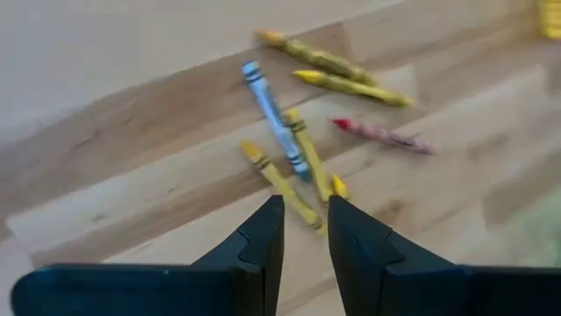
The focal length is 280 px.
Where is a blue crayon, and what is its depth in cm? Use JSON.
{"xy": [258, 83], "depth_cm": 17.7}
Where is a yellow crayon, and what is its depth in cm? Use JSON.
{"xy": [334, 82], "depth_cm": 19.1}
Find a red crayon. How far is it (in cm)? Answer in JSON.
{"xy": [374, 132], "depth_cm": 20.9}
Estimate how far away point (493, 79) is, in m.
0.242
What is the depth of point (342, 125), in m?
0.200
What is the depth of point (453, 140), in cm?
23.8
